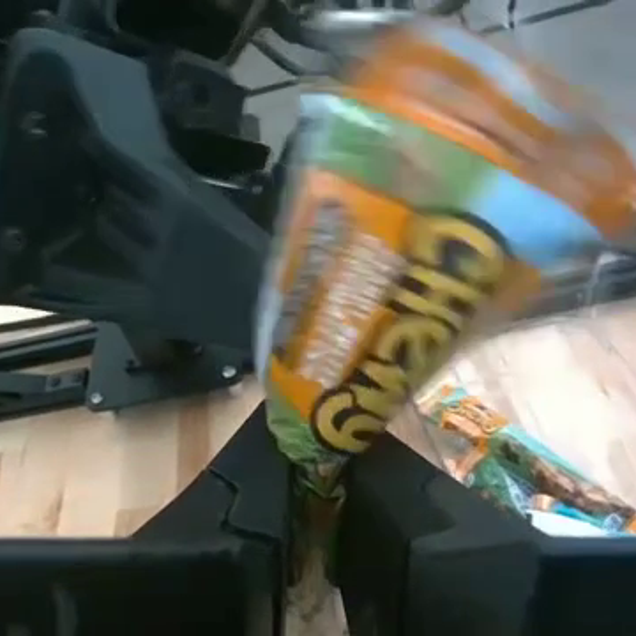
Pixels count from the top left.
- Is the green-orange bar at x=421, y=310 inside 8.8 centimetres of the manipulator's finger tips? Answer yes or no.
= yes
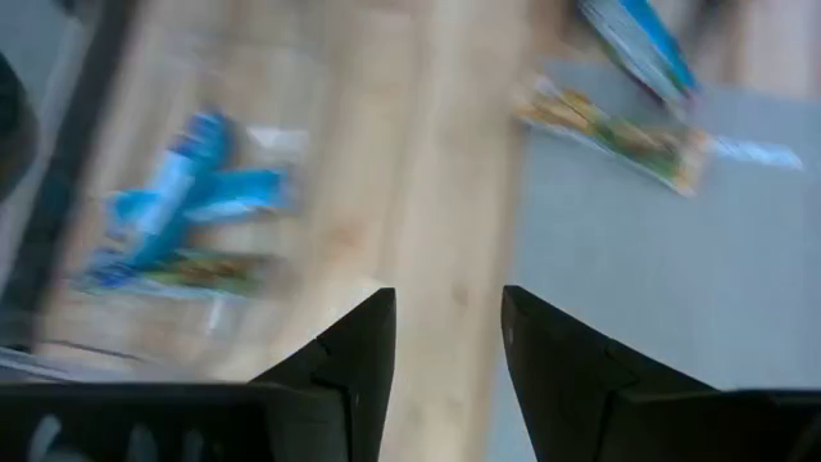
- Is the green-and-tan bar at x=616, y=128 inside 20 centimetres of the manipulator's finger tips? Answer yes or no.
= no
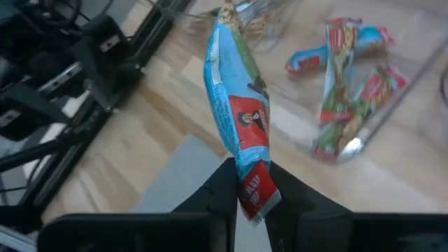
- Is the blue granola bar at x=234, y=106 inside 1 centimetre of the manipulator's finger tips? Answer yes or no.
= no
